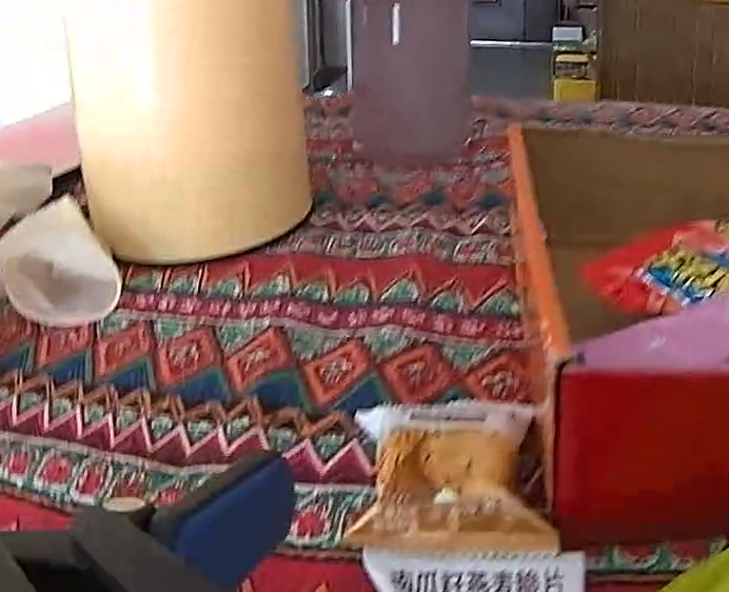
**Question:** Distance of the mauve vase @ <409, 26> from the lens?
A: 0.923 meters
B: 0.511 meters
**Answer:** B

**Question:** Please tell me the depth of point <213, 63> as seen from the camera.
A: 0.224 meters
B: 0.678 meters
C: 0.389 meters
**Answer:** C

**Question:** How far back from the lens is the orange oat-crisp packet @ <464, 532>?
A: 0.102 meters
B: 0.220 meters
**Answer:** B

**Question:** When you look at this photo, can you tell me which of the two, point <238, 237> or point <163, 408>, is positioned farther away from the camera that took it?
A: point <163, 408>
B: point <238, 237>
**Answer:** B

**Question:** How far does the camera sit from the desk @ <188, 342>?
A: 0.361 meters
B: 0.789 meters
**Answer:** A

